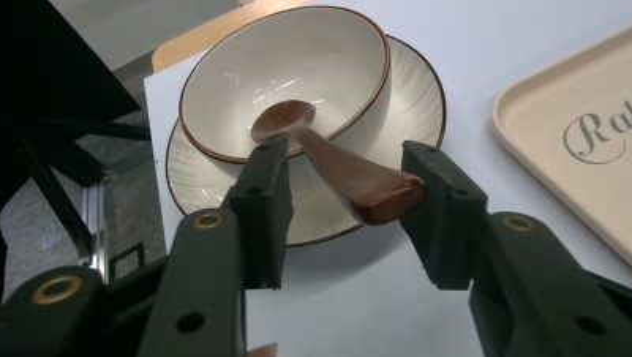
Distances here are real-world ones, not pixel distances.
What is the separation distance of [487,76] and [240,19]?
29.4 cm

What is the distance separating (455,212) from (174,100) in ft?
0.980

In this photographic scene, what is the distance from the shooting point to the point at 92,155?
4.468 ft

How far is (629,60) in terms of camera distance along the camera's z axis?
0.698ft

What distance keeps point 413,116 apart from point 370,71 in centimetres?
4.2

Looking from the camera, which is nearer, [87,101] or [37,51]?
[37,51]

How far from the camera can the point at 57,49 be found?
92.3 cm

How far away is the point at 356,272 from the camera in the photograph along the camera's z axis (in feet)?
0.608

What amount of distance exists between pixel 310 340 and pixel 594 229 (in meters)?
0.150

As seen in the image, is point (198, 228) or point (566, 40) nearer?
point (198, 228)

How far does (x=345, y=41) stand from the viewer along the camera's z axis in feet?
0.657

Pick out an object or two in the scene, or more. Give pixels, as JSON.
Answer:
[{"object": "spoon", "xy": [334, 166]}]

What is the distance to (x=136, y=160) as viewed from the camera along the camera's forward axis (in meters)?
1.293

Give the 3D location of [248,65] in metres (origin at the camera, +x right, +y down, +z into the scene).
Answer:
(-0.042, -0.071, 0.215)

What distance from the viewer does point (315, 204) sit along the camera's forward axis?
0.667ft

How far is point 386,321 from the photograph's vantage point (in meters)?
0.168

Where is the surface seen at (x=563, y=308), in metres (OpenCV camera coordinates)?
(0.039, 0.020, 0.053)

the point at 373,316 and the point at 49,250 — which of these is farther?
the point at 49,250
